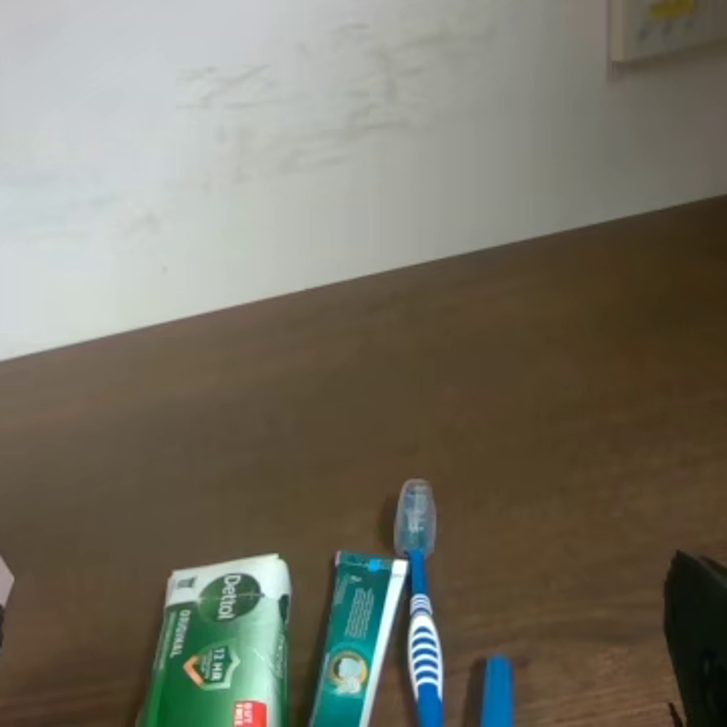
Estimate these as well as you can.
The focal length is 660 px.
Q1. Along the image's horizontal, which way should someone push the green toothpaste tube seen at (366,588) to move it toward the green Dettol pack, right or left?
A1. Left

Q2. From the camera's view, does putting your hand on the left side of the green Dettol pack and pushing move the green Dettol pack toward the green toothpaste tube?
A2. Yes

